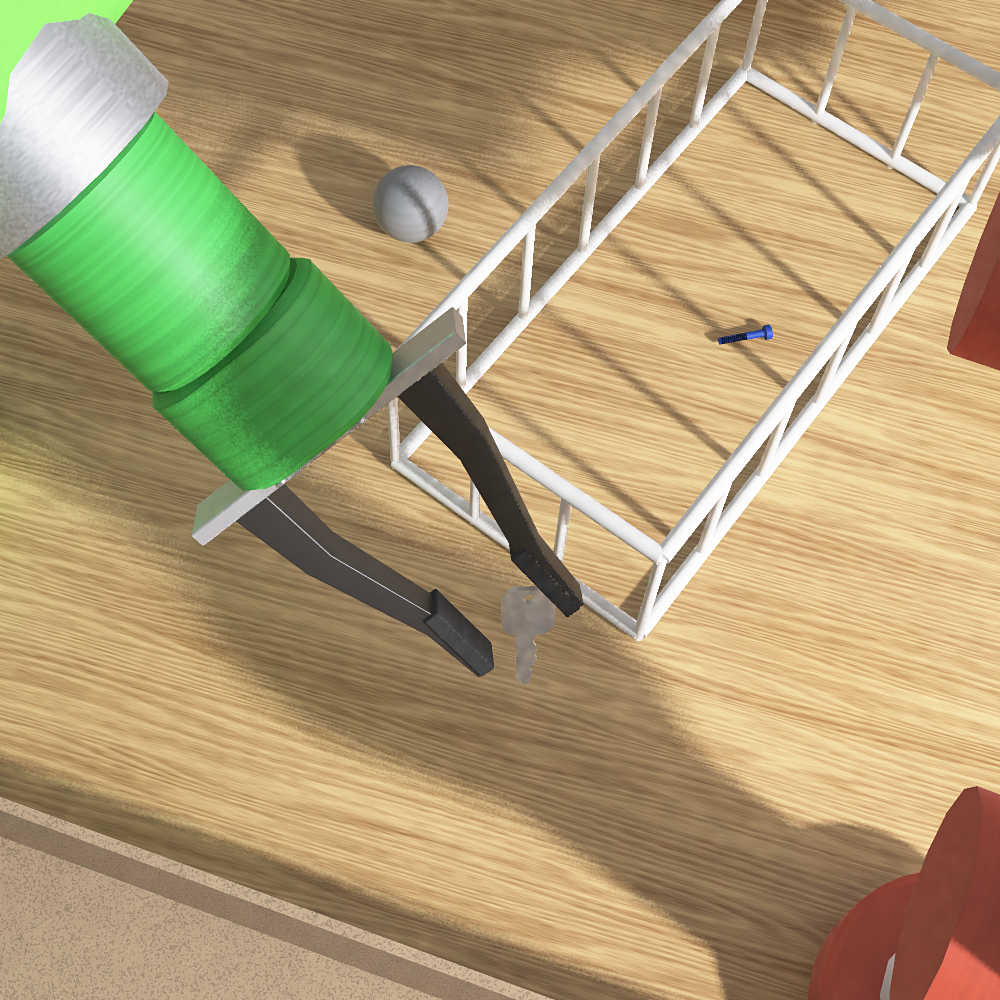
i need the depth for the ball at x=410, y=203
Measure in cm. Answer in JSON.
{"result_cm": 80.7}
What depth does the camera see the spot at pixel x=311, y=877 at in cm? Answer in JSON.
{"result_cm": 69.5}
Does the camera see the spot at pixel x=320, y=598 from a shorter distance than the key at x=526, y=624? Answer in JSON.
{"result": false}
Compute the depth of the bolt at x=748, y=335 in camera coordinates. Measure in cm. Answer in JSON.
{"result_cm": 81.5}
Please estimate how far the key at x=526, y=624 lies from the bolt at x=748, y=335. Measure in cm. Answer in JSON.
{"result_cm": 29.6}
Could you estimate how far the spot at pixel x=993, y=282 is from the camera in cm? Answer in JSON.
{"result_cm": 53.8}
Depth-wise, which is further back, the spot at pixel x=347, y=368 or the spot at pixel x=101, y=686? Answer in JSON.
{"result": "spot at pixel x=101, y=686"}
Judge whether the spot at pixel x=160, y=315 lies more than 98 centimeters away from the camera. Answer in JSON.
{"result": false}
